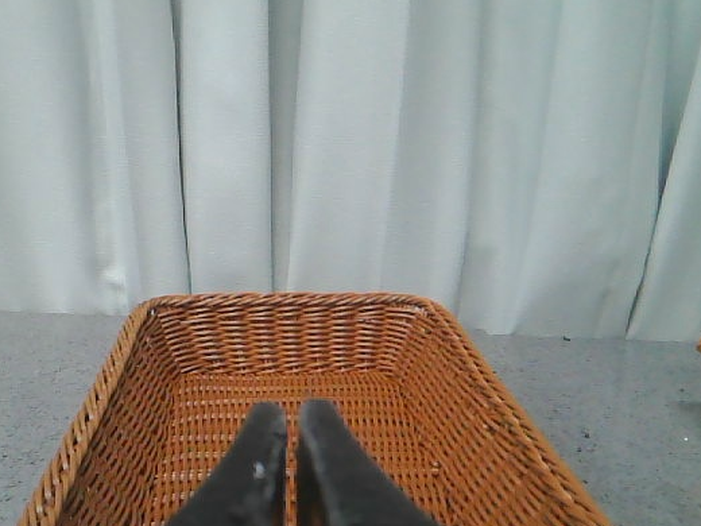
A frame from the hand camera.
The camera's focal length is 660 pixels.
Moving straight along its axis, the tool tip reaches the level of the brown wicker basket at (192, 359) after 37.6 centimeters.
The left-right offset of the brown wicker basket with respect to the end effector is 7.2 centimeters to the left.
